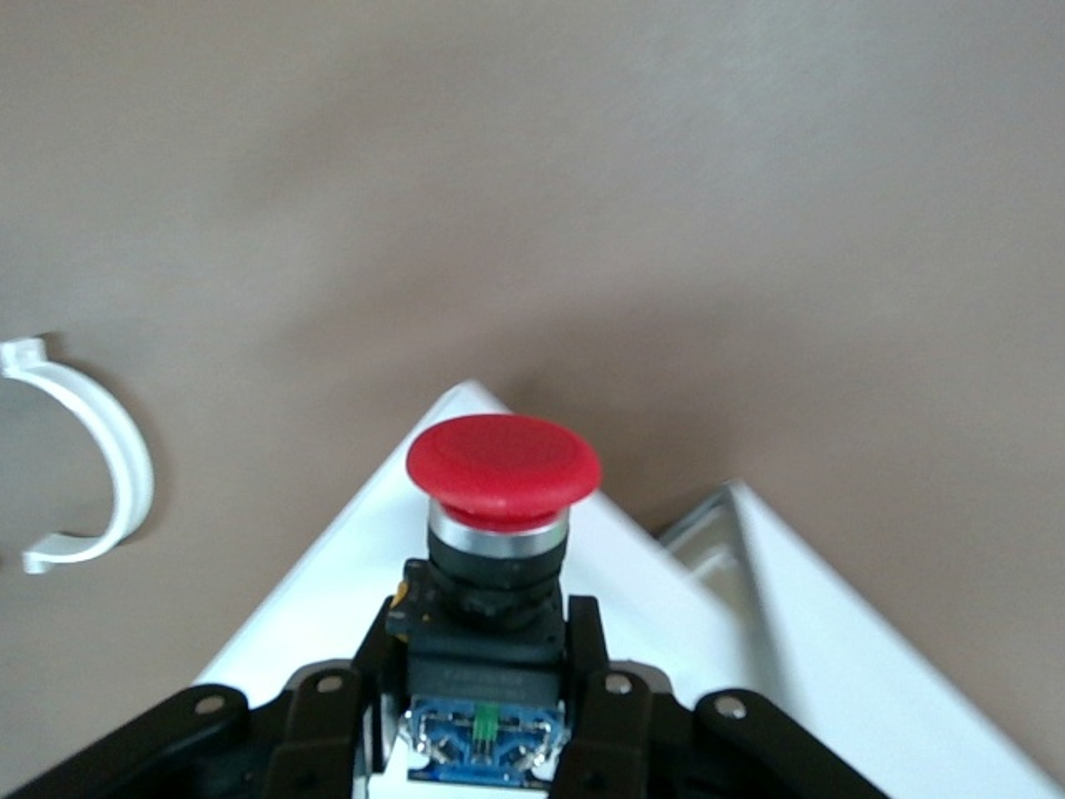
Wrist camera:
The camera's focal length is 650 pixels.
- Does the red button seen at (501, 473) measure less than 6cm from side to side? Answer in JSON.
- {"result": true}
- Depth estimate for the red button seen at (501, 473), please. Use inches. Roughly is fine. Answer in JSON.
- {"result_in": 5}
